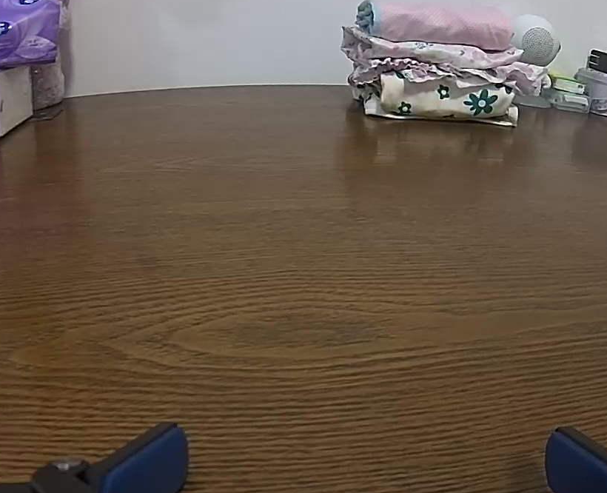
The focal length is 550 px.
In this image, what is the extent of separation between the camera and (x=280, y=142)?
0.469 m

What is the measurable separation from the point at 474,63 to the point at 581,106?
290 millimetres

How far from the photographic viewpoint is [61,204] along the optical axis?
1.135 feet

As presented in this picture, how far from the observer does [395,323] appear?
0.228m

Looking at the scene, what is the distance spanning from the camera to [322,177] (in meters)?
0.391

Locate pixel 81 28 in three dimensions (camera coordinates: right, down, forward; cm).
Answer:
(-31.5, -30.7, 68.8)

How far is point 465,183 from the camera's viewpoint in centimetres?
39.4

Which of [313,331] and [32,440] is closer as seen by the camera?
[32,440]

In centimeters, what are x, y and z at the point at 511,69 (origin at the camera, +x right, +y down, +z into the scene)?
(21.5, -19.2, 53.8)

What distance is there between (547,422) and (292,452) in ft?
0.294

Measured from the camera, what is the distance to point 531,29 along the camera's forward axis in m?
0.680

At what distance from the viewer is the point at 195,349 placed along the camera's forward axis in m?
0.211

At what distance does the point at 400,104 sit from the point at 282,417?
1.439ft

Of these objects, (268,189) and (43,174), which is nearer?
(268,189)

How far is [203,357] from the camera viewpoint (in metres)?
0.206

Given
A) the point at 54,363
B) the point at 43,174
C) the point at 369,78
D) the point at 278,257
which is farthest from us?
the point at 369,78

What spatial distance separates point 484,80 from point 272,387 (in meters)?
0.463

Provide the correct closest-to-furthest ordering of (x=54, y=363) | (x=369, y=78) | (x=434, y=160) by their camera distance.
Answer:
(x=54, y=363)
(x=434, y=160)
(x=369, y=78)

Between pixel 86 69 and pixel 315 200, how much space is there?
530mm

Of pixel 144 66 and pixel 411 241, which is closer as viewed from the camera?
pixel 411 241

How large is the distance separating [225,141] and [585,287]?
32.2 cm

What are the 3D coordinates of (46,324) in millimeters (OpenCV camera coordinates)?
(-114, 32, 224)

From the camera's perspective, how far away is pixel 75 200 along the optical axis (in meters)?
0.350
